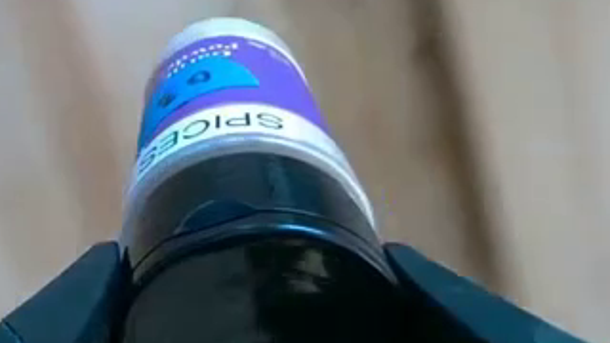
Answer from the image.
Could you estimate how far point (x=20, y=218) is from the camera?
Depth: 29.5 cm.

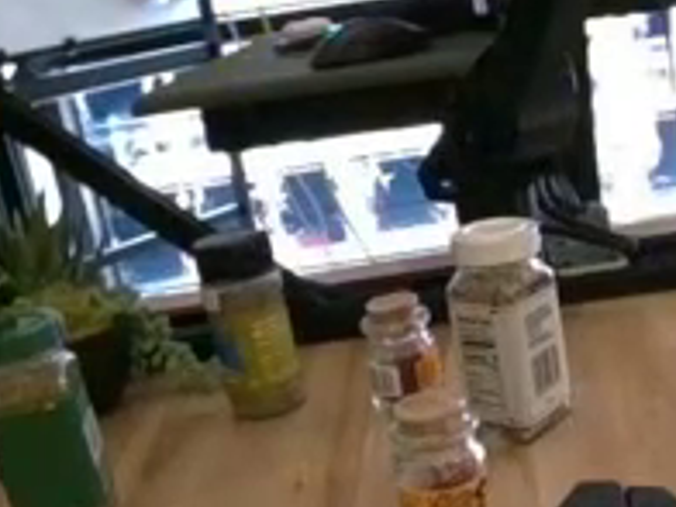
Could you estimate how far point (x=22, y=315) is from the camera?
Depth: 56.2 cm.

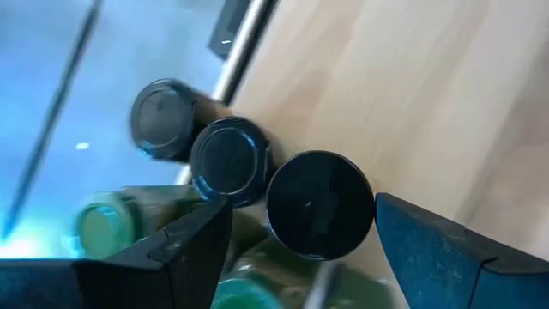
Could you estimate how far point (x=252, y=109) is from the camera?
Depth: 24.2 cm.

